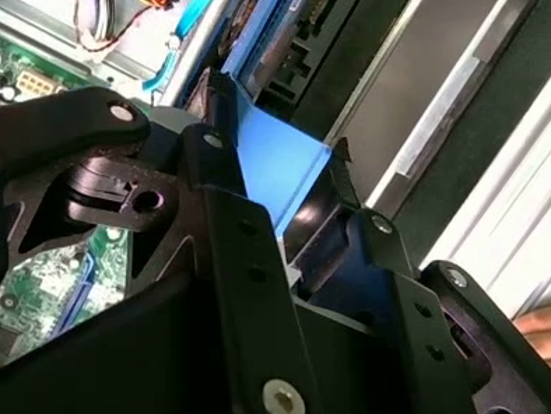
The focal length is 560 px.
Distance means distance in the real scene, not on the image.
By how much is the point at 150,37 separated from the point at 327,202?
217 millimetres

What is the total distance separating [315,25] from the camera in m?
0.151

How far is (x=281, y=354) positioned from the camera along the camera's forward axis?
7.2cm

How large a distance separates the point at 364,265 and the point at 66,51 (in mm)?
258

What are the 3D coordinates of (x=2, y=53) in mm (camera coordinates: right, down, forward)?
(-153, -85, 292)

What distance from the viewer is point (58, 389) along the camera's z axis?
6.1cm

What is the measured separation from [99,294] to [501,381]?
29.8 centimetres

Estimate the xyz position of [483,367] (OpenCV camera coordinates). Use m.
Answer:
(0.039, 0.030, 0.110)

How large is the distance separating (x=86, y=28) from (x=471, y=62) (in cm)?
21.4

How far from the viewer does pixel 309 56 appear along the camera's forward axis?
15.3 centimetres

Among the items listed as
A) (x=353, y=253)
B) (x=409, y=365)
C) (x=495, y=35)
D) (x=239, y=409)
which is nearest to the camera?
(x=239, y=409)

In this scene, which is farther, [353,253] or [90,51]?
[90,51]

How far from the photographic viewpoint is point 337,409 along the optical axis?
7.8 centimetres

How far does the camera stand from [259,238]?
0.092 metres

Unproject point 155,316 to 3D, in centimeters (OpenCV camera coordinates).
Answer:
(-1.7, 1.5, 7.7)

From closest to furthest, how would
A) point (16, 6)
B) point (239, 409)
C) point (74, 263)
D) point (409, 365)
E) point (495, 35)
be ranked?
1. point (239, 409)
2. point (409, 365)
3. point (495, 35)
4. point (16, 6)
5. point (74, 263)

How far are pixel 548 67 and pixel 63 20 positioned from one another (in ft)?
0.822

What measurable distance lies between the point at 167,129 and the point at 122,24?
0.216 metres

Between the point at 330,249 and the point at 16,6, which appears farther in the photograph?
the point at 16,6

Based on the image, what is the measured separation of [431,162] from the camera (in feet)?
0.610

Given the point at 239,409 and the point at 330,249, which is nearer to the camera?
the point at 239,409

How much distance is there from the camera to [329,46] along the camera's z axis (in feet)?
0.500

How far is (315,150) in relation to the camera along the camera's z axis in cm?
14.0
